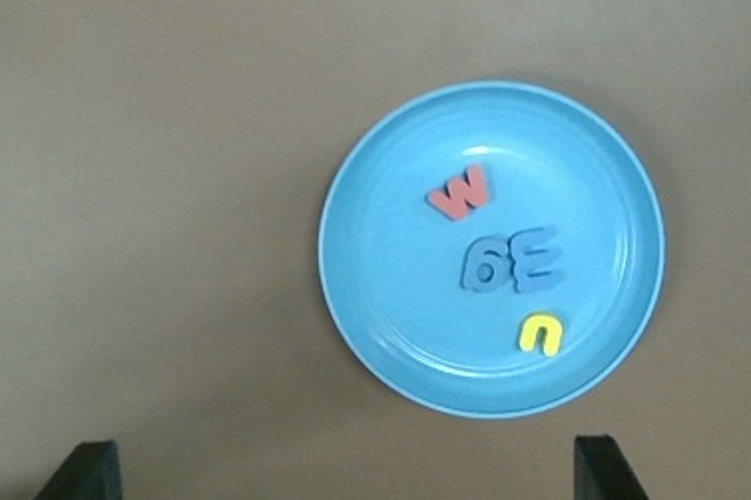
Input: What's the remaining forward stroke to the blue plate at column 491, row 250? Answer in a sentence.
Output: The fingertips would come level with the blue plate at column 491, row 250 after a forward move of 29.9 centimetres.
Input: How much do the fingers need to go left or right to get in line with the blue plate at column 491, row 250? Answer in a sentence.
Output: The left/right gap between the gripper fingers and the blue plate at column 491, row 250 measures 6.8 centimetres to the right.
